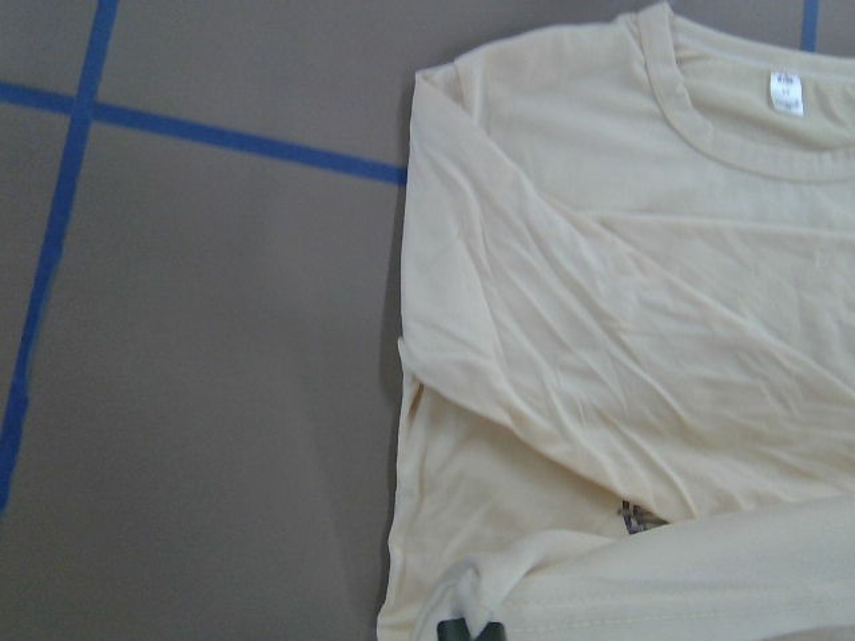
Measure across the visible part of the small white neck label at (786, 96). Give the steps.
Actual span ≈ 2.5 cm
Opposite edges: (786, 72), (786, 112)
Span in the image = 112 - 72 = 40 px
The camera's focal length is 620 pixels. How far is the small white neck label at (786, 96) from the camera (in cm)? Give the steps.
Depth = focal length × actual span / span in the image = 620 × 2.5 / 40 = 38.8 cm
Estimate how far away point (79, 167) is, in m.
0.31
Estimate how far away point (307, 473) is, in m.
0.32
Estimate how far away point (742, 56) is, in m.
0.37
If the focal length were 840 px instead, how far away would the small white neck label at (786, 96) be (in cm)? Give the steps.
Depth = focal length × actual span / span in the image = 840 × 2.5 / 40 = 52.5 cm
